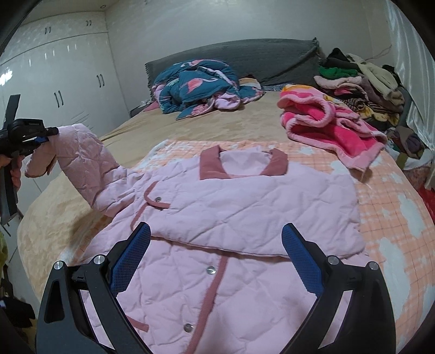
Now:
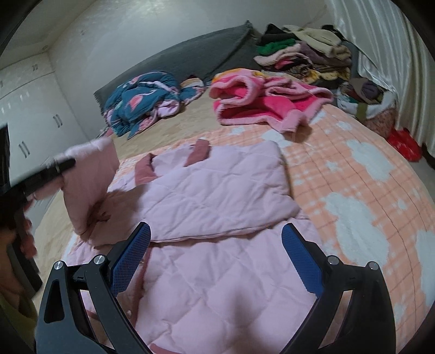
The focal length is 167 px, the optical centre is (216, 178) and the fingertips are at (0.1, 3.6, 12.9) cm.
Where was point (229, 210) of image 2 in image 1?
[320, 236]
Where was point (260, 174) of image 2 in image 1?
[345, 207]
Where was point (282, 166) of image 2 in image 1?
[358, 204]
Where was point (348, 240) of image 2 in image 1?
[390, 280]
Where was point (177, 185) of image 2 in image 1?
[264, 195]
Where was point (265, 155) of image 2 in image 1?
[347, 190]
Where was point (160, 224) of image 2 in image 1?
[250, 236]
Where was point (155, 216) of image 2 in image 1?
[243, 224]
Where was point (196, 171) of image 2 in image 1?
[284, 186]
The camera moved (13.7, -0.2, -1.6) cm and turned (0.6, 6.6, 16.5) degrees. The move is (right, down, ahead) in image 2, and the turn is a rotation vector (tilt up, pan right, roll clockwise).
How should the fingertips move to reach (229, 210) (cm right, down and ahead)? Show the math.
Match in image 1: (320, 236)
Lens distortion: too large to triangulate
Depth by eye ≈ 24.6 cm
Right of the camera = (x − centre x) × depth / focal length = (229 − 216) × 24.6 / 167 = 1.9 cm
Down from the camera = (y − centre y) × depth / focal length = (210 − 178) × 24.6 / 167 = 4.7 cm
Offset = (right, down, depth) − fingertips = (1.9, 4.7, 24.6) − (0.1, 3.6, 12.9) = (1.8, 1.1, 11.7) cm
Would the fingertips close on that exact spot? no
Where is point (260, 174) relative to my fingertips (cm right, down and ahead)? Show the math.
Match in image 1: (345, 207)
Lens distortion: too large to triangulate
Depth by eye ≈ 27.3 cm
Right of the camera ≈ 7.3 cm
Down from the camera ≈ -0.8 cm
Offset = (right, down, depth) − fingertips = (7.3, -0.8, 27.3) − (0.1, 3.6, 12.9) = (7.2, -4.4, 14.4) cm
Would the fingertips close on that exact spot? no
